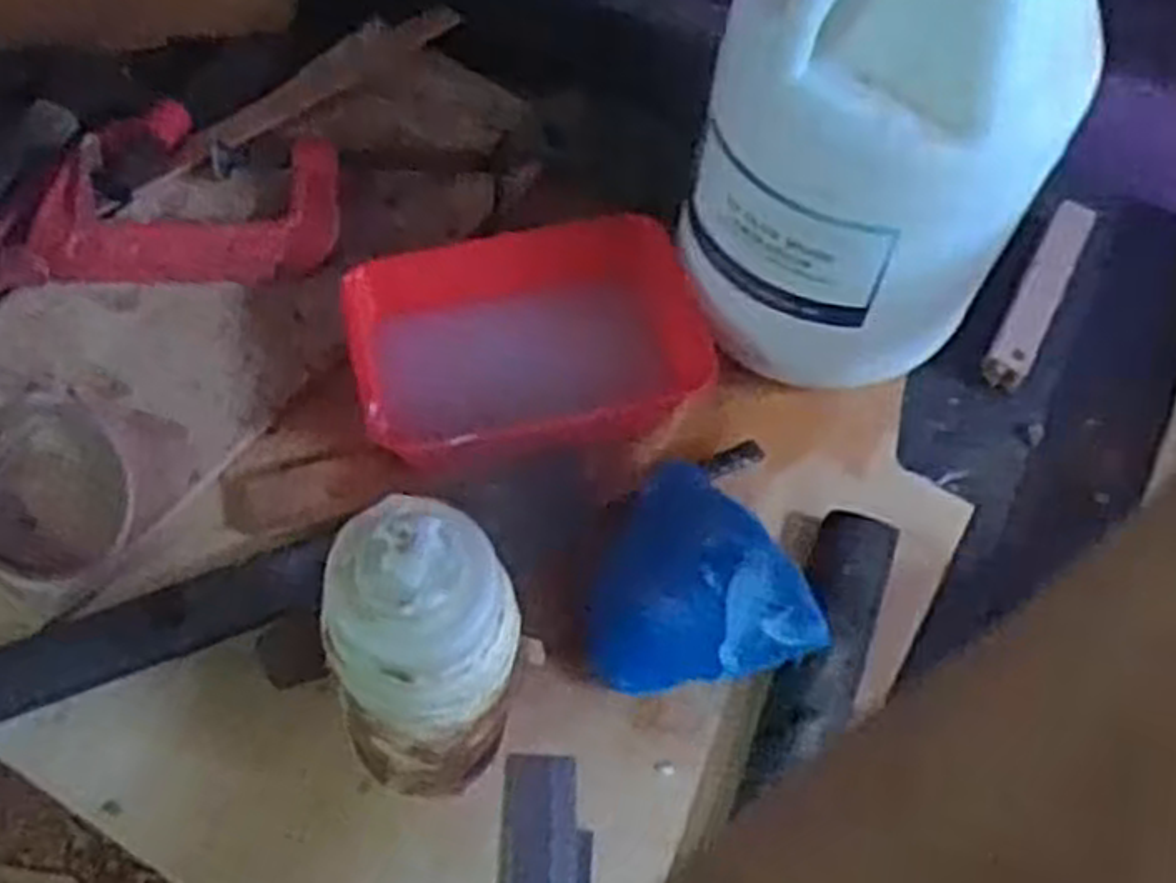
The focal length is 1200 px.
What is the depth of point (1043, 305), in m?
0.661
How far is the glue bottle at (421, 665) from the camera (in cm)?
45.1
